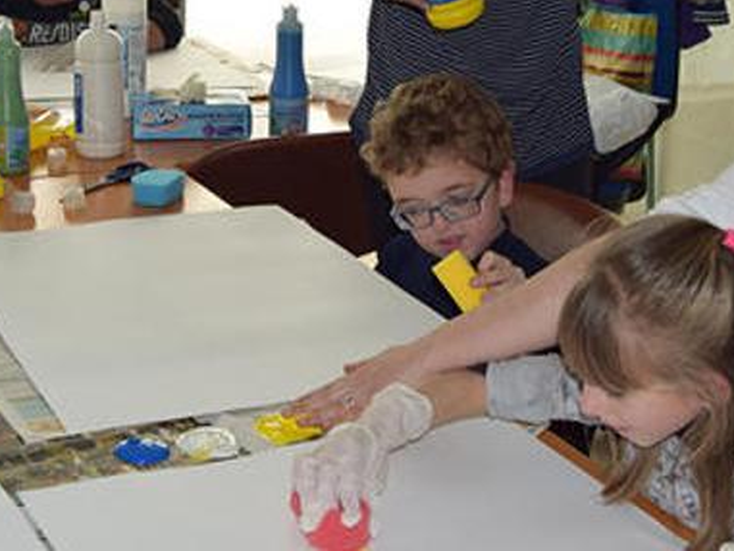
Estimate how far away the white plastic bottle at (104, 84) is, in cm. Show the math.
Edge pixels: (96, 10), (103, 160)
Physical size ≈ 24.2 cm
Size in pixels = sqrt((103 - 96)^2 + (160 - 10)^2) = 150 px
Focal length ≈ 1500 px
Distance from the camera = focal length * physical size / size in pixels = 1500 * 24.2 / 150 = 242.0 cm
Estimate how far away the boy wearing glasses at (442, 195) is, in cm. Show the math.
Edge pixels: (408, 80), (470, 308)
Physical size ≈ 30.8 cm
Size in pixels = sqrt((470 - 408)^2 + (308 - 80)^2) = 236 px
Distance from the camera = focal length * physical size / size in pixels = 1500 * 30.8 / 236 = 195.8 cm
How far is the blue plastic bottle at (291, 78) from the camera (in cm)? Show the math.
Edge pixels: (288, 4), (288, 136)
Physical size ≈ 23.3 cm
Size in pixels = 136 - 4 = 132 px
Distance from the camera = focal length * physical size / size in pixels = 1500 * 23.3 / 132 = 264.8 cm
